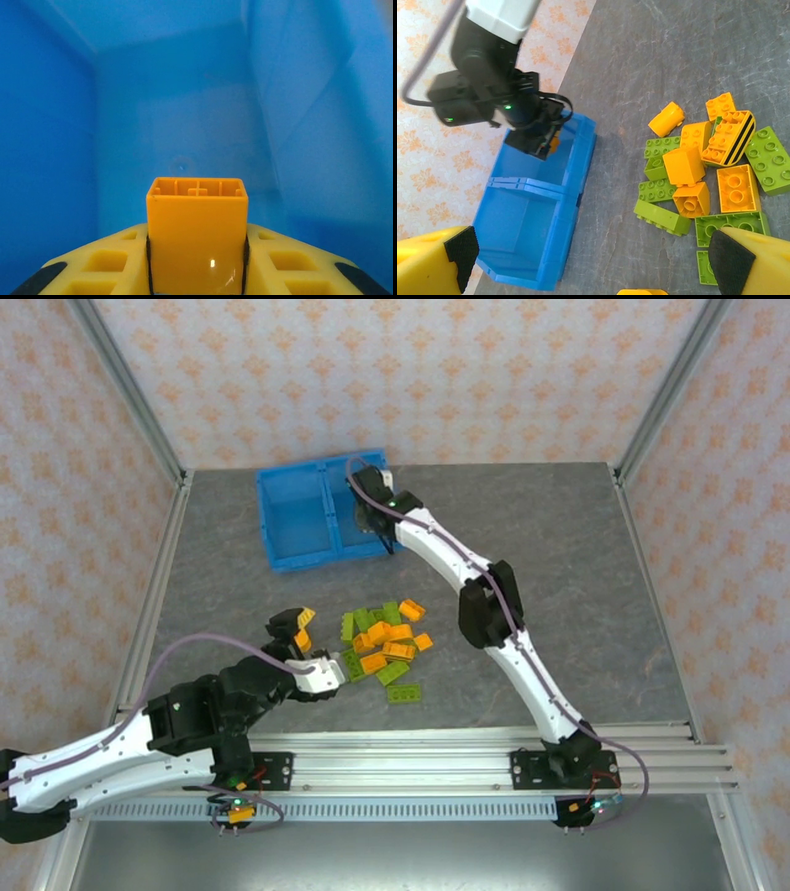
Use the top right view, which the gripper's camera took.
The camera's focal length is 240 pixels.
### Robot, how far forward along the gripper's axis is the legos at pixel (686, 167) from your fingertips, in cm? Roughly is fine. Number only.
17

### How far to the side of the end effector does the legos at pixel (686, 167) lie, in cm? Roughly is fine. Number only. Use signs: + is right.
11

